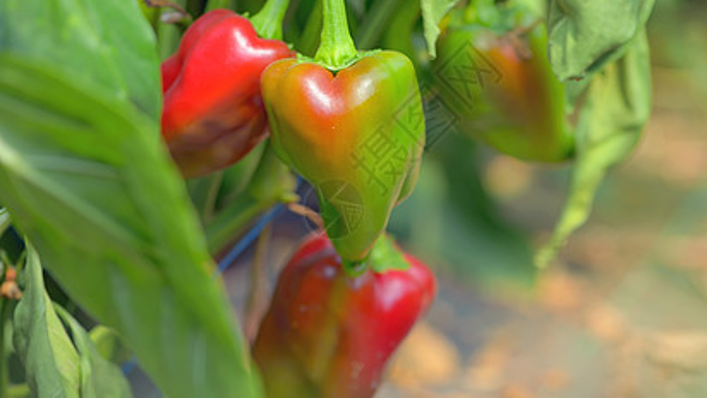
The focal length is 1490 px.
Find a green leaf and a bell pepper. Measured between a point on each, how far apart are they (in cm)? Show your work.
Green leaf: at (604, 134), depth ~ 76.7 cm
Bell pepper: at (347, 122), depth ~ 60.6 cm
Offset in the image plane ~ 12.7 cm
Depth offset = 76.7 - 60.6 = 16.1 cm
Distance = sqrt(offset in the image plane**2 + depth offset**2) = sqrt(12.7**2 + 16.1**2) = 20.5 cm
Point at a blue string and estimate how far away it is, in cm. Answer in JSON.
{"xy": [247, 241], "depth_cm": 80.1}
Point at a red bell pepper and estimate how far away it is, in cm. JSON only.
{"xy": [223, 78], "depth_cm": 63.8}
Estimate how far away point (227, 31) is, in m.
0.639
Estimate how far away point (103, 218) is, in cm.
51.3
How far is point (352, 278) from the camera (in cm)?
71.9
